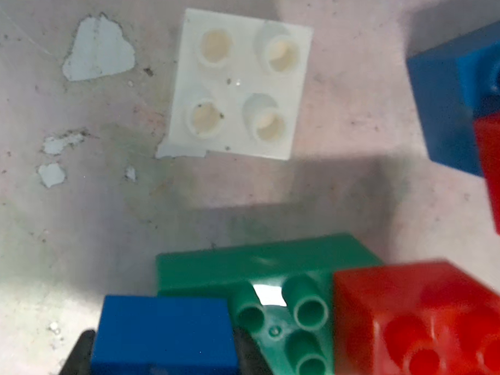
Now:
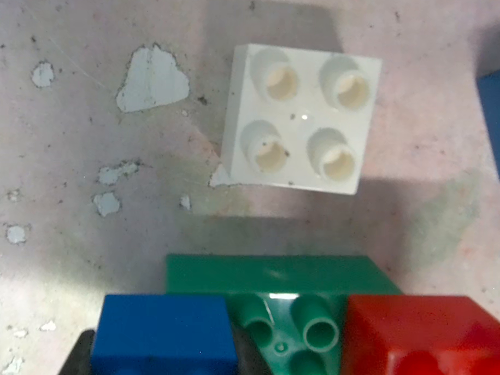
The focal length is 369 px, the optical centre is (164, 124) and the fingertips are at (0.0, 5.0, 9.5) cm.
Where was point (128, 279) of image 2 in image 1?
[73, 253]
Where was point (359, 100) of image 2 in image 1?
[290, 66]
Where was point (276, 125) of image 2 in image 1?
[211, 88]
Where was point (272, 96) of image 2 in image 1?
[208, 60]
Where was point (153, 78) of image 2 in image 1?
[99, 48]
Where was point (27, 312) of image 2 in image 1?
out of view
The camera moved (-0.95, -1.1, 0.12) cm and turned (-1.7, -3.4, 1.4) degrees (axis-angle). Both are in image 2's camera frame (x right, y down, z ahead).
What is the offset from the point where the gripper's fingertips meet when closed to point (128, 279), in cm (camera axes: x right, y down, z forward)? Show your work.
Match in image 1: (73, 253)
Lens distortion: small
With the camera's turn undone = (73, 253) rotated by (1.7, 3.4, -1.4) degrees = (100, 241)
Disparity in y = 241 - 279 = -38 px
Pixels from centre = 241 - 124 = 117 px
Depth = (focal length × move down - pixels from centre × move ahead) / disparity = (369 × (-1.1) - 117 × 0.12) / (-38) = (-405.9 - 14.04) / (-38) = -419.94 / (-38) = 11.1 cm
Right of the camera ≈ -1.1 cm
Down from the camera ≈ 4.3 cm
From the fingertips = (right, down, depth) - fingertips = (-1.1, 4.3, 11.1) - (0.0, 5.0, 9.5) = (-1.1, -0.7, 1.6) cm
Between the fingers? no
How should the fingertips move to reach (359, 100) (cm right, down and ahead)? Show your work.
Match in image 1: (290, 66)
Lens distortion: small
With the camera's turn undone = (290, 66) rotated by (1.7, 3.4, -1.4) degrees = (314, 50)
Disparity in y = 50 - 100 = -50 px
Pixels from centre = 50 - 124 = -74 px
Depth = (focal length × move down - pixels from centre × move ahead) / disparity = (369 × (-1.1) - (-74) × 0.12) / (-50) = (-405.9 - (-8.88)) / (-50) = -397.02 / (-50) = 7.9 cm
Right of the camera = (x - centre x) × depth / focal length = (359 - 164) × 7.9 / 369 = 4.2 cm
Down from the camera = (y - centre y) × depth / focal length = (100 - 124) × 7.9 / 369 = -0.5 cm
From the fingertips = (right, down, depth) - fingertips = (4.2, -0.5, 7.9) - (0.0, 5.0, 9.5) = (4.2, -5.5, -1.6) cm
Between the fingers? no
